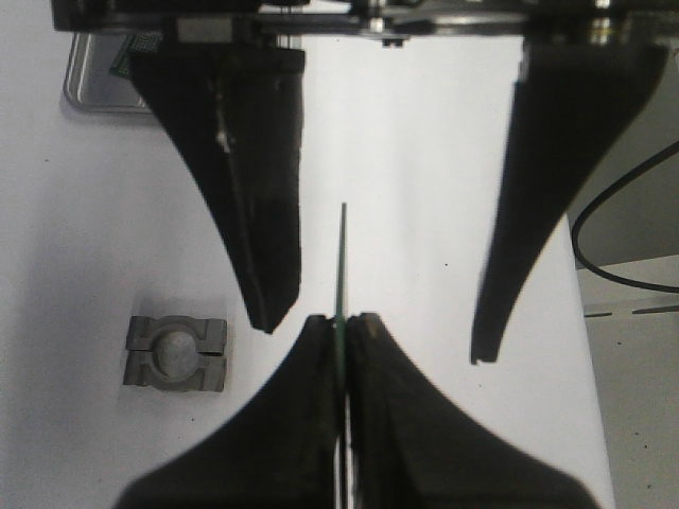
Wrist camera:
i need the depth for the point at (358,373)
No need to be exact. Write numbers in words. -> ninety-four millimetres
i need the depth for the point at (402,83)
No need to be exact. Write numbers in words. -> three hundred sixty-one millimetres
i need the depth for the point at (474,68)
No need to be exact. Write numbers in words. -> three hundred sixty-eight millimetres
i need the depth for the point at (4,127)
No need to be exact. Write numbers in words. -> three hundred thirty millimetres
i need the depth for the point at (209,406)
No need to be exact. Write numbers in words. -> two hundred eighty-five millimetres
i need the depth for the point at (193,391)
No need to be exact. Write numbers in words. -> two hundred eighty-six millimetres
